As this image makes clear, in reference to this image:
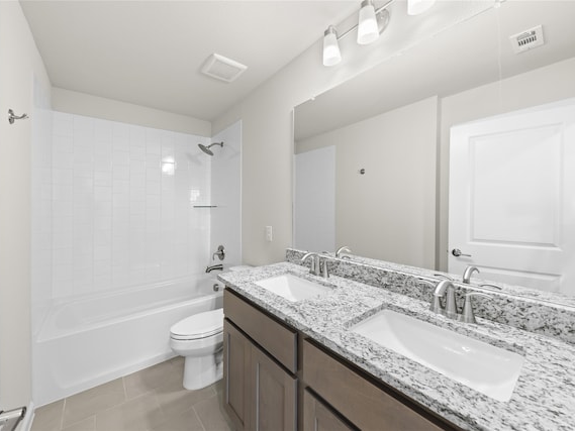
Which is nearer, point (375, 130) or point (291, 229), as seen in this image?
point (375, 130)

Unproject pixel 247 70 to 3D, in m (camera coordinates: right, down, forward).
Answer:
(-0.32, -1.15, 1.94)

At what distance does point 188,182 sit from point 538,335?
3085 mm

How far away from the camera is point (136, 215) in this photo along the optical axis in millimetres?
2655

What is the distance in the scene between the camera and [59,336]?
1688 mm

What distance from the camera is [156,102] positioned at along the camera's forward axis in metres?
2.56

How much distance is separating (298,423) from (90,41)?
8.02 ft

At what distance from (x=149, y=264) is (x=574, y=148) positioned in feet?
10.5

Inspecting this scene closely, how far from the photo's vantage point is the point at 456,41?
3.43 feet

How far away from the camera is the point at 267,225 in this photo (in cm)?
210

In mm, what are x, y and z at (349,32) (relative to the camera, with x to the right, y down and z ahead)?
(356, -1059, 1435)

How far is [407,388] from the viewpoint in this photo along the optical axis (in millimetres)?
555

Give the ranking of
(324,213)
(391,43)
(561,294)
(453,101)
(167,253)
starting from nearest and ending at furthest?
(561,294) < (453,101) < (391,43) < (324,213) < (167,253)

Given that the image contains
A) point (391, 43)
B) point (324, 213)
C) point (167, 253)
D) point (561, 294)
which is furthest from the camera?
point (167, 253)

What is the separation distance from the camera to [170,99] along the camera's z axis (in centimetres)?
249

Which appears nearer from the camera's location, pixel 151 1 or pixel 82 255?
pixel 151 1

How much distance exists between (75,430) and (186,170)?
2.39 metres

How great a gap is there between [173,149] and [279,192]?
169 centimetres

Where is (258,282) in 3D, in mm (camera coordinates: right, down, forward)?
(-167, 377, 1395)

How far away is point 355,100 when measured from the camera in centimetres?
142

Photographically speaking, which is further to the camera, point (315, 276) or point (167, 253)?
point (167, 253)

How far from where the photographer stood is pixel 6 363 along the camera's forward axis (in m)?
1.15

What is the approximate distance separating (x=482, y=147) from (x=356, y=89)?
745 mm
